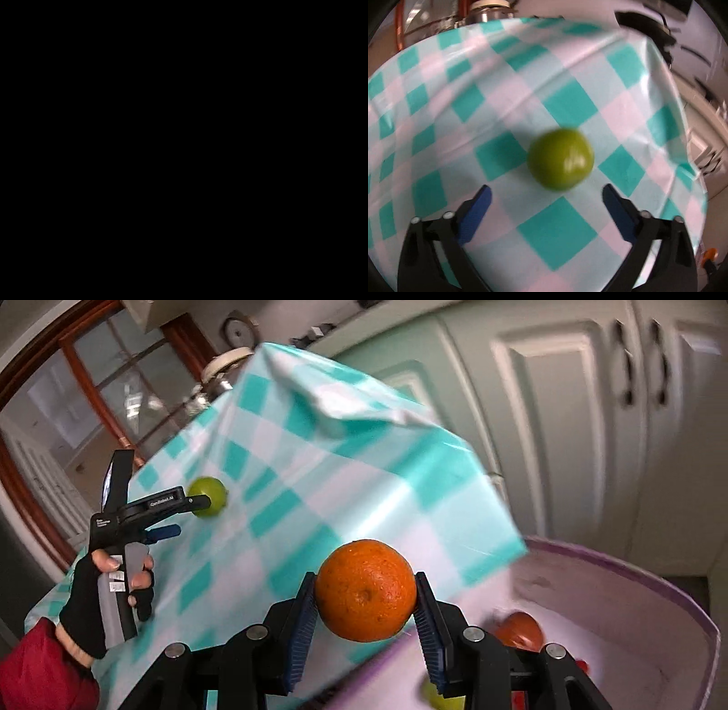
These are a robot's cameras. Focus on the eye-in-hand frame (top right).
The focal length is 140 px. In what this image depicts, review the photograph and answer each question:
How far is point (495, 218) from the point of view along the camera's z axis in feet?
0.38

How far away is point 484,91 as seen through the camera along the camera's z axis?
175 mm

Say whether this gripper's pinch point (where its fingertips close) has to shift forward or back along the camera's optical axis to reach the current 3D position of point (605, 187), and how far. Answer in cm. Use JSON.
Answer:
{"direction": "back", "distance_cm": 3.0}

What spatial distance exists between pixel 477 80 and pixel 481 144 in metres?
0.11

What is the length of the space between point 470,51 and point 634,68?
1.066 ft

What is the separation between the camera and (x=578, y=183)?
12.0 centimetres

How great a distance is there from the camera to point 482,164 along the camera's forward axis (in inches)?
5.93

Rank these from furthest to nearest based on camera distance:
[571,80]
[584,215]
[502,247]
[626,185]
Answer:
[571,80] > [626,185] > [584,215] > [502,247]

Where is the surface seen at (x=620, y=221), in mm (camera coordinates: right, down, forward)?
(48, 48, 73)

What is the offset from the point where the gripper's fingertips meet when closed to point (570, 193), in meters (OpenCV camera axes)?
(0.024, 0.011, 0.007)

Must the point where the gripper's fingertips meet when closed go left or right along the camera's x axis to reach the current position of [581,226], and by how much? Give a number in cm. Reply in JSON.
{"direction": "right", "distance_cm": 3.2}

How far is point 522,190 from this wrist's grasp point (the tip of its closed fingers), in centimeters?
2.7

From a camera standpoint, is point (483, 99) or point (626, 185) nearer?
point (626, 185)

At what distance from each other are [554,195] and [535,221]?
3.3 centimetres

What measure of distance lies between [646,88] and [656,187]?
14.5cm

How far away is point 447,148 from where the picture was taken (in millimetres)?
160

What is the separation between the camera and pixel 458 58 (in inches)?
8.32

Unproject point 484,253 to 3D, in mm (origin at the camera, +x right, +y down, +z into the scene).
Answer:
(-57, 96, 90)

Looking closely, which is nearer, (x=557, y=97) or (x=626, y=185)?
(x=626, y=185)

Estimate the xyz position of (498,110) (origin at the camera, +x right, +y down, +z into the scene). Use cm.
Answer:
(-6.9, -5.4, 18.1)

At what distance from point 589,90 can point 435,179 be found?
232 mm

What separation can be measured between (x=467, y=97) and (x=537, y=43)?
0.15 metres

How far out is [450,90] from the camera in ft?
0.64

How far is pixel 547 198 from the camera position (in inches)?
5.21

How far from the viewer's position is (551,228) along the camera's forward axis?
0.11 meters

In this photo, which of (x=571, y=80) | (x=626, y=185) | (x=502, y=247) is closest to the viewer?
(x=502, y=247)
